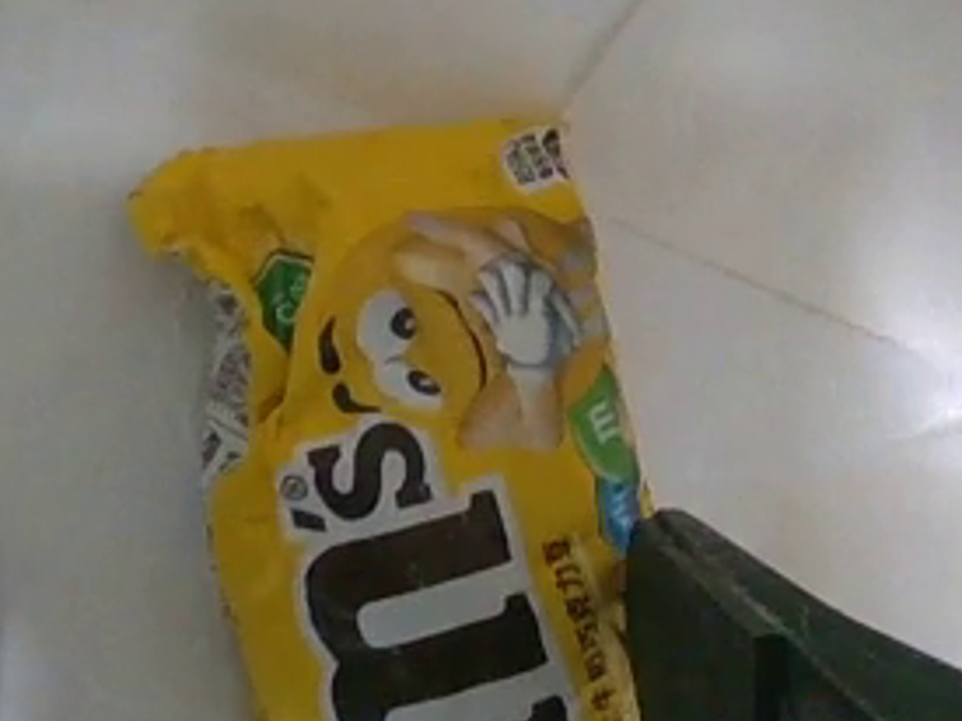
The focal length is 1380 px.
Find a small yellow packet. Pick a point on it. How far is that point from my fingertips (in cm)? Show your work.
Where the fingertips would meet: at (330, 524), depth ≈ 14.9 cm
Small yellow packet: at (428, 498), depth ≈ 14.7 cm
Forward = object depth − fingertip depth = 14.7 − 14.9 = -0.2 cm
Right of the fingertips ≈ 1.1 cm
Down from the fingertips ≈ -0.3 cm
Distance = √(forward² + right² + down²) = √((-0.2)² + 1.1² + (-0.3)²) = 1.2 cm
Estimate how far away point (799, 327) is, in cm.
19.6
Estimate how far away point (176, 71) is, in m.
0.159
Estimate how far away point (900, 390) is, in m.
0.204
